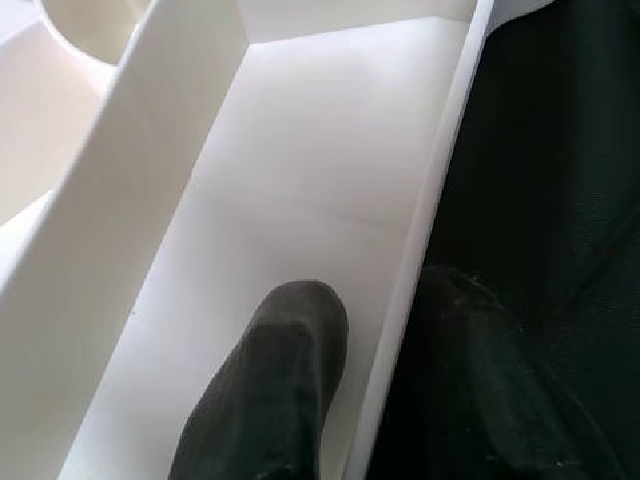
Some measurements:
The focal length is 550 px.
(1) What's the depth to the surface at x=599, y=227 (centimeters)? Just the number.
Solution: 11.1
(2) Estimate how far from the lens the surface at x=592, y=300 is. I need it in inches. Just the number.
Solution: 4.1
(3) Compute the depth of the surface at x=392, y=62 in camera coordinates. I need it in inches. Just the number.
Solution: 5.3
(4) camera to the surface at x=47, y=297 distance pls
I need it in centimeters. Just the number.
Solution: 9.5
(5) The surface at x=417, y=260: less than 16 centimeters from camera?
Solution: yep
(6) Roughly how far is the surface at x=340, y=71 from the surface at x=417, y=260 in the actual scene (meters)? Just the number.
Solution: 0.079
